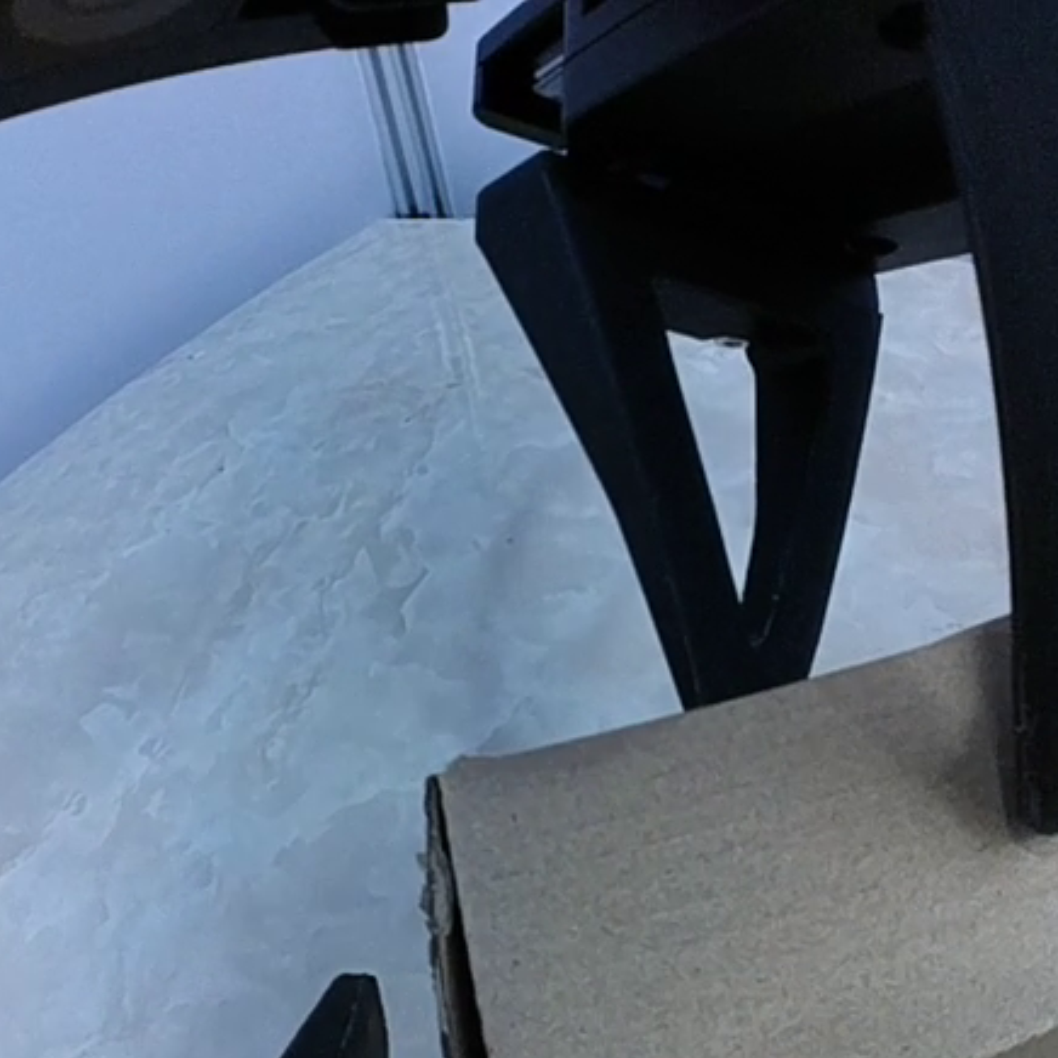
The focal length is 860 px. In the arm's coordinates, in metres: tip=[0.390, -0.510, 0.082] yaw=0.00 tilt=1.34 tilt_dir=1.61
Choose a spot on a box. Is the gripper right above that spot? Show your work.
Box: at (736, 925)
Spot straight below the gripper: (503, 1005)
Error right in the picture ~ 0.027 m
Error up in the picture ~ -0.005 m (measured parallel to the ground, though from here the point appears above the landing spot)
Picture right, in the arm's axes = (cos(yaw), sin(yaw)) = (cos(0.00), sin(0.00)) = (1.000, 0.000)
Picture up, in the arm's axes = (-sin(yaw), cos(yaw)) = (0.000, 1.000)
Move = error right * picture right + error up * picture up = 0.027 * (1.000, 0.000) + (-0.005) * (0.000, 1.000) = (0.027, -0.005) m
Target = tip + move = (0.390, -0.510) + (0.027, -0.005) = (0.417, -0.515) m
Length of the move = sqrt(0.027**2 + (-0.005)**2) = 0.027 m
Lined up (within 0.02 m)? 0.027 >= 0.02, so no
